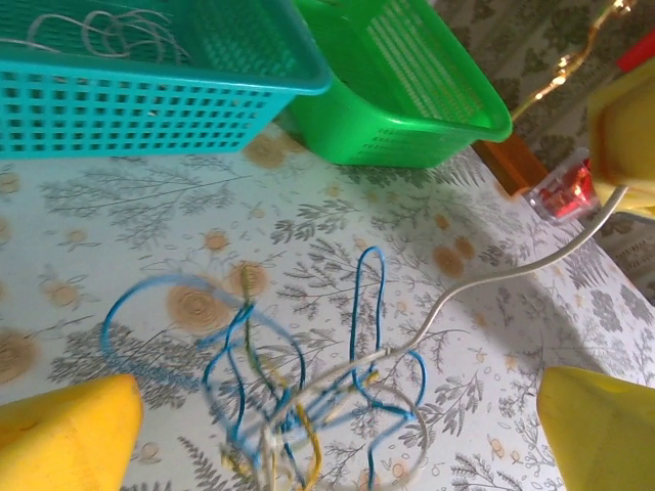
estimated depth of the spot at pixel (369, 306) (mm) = 336
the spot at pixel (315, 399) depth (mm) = 270
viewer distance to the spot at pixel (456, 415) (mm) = 316
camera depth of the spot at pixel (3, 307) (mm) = 216
